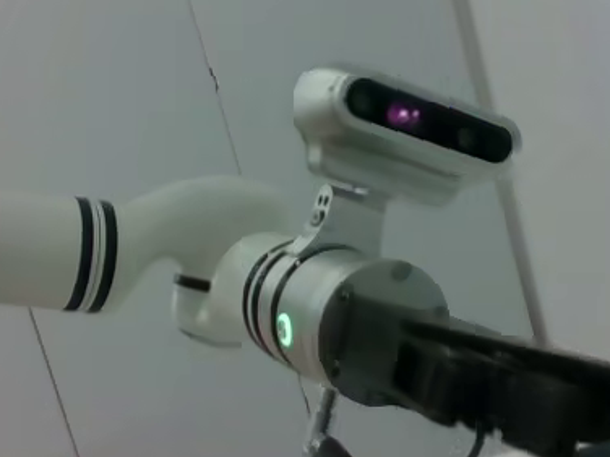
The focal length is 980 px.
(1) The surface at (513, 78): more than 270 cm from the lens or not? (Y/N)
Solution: N.
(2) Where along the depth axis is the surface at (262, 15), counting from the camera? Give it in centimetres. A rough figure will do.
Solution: Maybe 126 cm.
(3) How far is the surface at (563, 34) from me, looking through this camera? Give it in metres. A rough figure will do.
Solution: I'd estimate 0.99 m.
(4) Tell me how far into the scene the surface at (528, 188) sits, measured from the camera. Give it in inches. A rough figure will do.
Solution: 47 in or so.
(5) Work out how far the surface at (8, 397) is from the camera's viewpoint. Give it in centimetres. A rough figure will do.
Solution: Its depth is about 141 cm.
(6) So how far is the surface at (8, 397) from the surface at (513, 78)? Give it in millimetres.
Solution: Straight line: 828 mm.
